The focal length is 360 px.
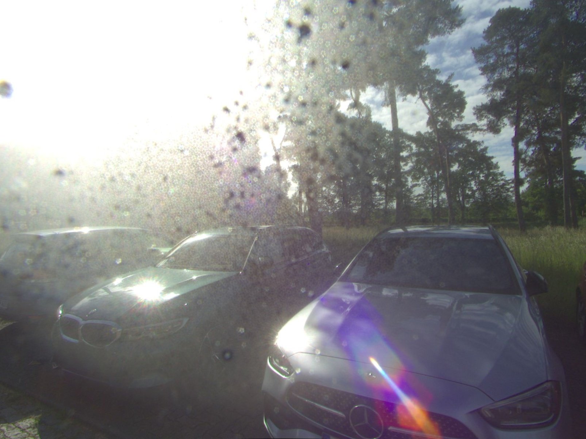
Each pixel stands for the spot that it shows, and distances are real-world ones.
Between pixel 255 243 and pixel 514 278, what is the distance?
2.76 meters

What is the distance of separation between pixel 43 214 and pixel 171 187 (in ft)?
137

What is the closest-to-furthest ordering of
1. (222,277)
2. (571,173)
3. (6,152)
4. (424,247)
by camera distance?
(424,247) < (222,277) < (6,152) < (571,173)

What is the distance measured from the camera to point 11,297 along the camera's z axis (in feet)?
15.1

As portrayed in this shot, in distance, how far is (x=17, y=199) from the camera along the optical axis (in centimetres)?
5866

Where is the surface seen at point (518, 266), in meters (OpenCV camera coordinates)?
(1.86, 0.37, 3.04)

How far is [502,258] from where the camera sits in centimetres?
310

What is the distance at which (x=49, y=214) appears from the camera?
54.1 meters

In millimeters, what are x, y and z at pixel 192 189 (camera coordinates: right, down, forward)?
(-7321, -2118, 25899)

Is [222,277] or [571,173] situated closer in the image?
[222,277]

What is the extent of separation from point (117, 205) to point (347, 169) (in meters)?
33.4

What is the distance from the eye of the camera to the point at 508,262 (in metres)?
3.07

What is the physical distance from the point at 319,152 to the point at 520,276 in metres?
7.63

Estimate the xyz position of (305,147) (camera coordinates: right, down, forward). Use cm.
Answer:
(31, -179, 940)

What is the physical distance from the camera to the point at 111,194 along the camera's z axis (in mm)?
30342

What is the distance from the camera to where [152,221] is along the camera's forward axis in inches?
2509

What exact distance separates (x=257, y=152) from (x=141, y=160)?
25.8 ft

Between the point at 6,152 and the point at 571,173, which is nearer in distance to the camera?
the point at 6,152

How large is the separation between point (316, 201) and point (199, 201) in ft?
48.6

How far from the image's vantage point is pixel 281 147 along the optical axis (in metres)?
9.91

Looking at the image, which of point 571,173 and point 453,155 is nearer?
point 571,173

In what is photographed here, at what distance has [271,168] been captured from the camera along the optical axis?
940cm

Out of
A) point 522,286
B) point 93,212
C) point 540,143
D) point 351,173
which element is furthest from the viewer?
point 93,212
